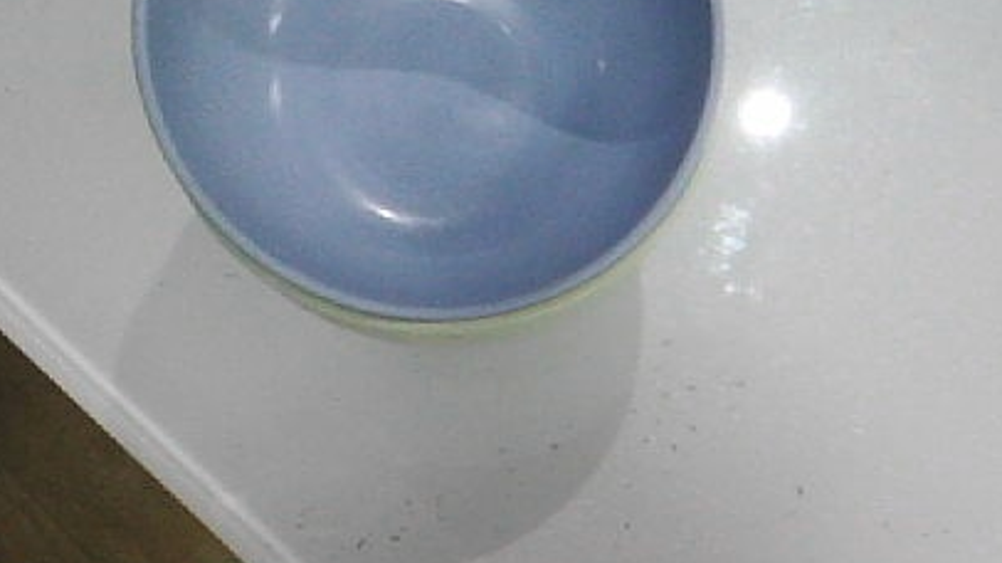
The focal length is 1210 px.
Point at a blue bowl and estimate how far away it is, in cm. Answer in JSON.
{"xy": [425, 18], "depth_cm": 33.8}
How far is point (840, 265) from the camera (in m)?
0.344
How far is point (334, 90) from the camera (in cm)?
33.1
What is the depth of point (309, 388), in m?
0.330
